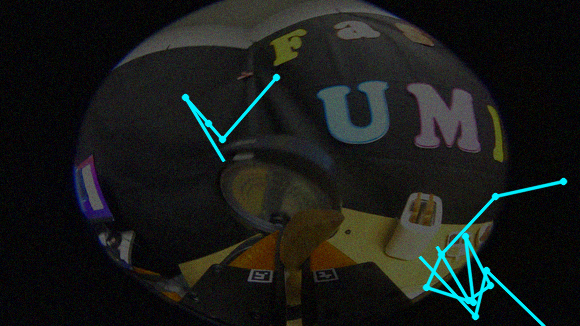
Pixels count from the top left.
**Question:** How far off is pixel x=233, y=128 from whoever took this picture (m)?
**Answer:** 0.819

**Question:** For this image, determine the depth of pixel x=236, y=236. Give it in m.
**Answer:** 1.030

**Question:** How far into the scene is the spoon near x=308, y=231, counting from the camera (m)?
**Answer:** 0.079

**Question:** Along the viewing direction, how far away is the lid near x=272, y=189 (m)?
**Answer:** 0.233

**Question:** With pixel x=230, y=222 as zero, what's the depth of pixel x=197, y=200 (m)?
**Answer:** -0.177

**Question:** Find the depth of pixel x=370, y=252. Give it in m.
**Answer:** 0.354

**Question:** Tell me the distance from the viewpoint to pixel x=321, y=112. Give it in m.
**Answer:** 0.599

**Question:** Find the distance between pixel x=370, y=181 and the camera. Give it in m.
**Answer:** 0.595

